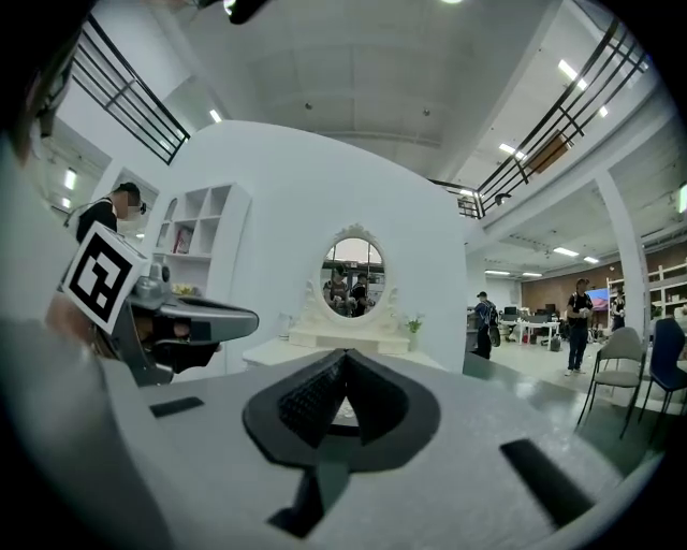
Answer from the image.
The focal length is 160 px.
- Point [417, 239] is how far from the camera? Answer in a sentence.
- It's 116.4 centimeters away.
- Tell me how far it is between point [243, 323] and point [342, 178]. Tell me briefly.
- Best guess: 142.4 centimeters.
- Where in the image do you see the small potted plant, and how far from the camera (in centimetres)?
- [413, 323], 96.5 centimeters
